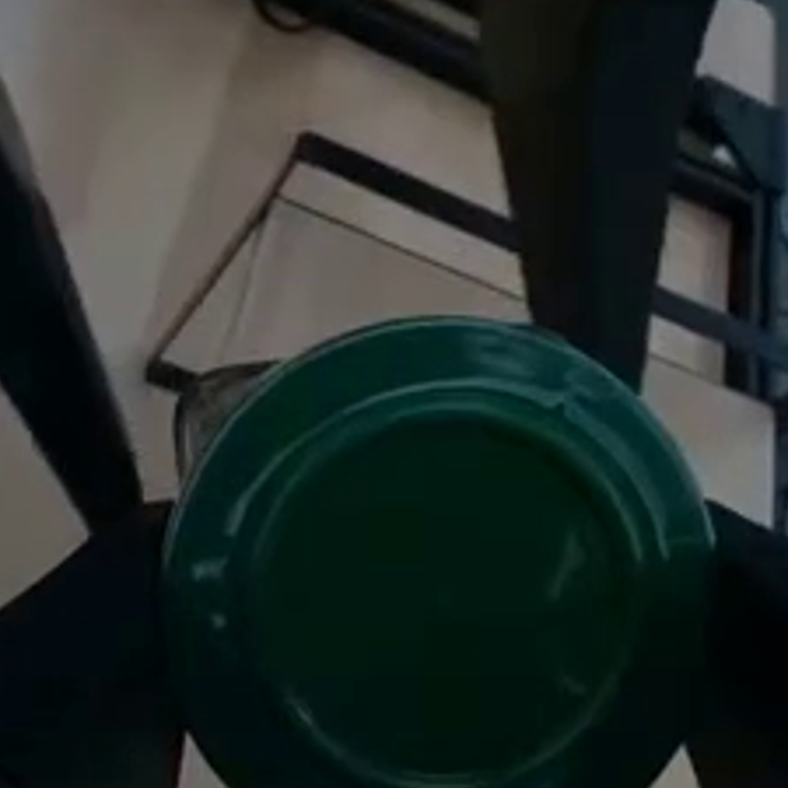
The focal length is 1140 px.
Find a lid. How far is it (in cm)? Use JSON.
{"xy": [439, 597], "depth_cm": 8.8}
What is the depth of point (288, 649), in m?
0.09
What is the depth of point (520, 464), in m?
0.09
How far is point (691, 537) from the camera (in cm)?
9.0
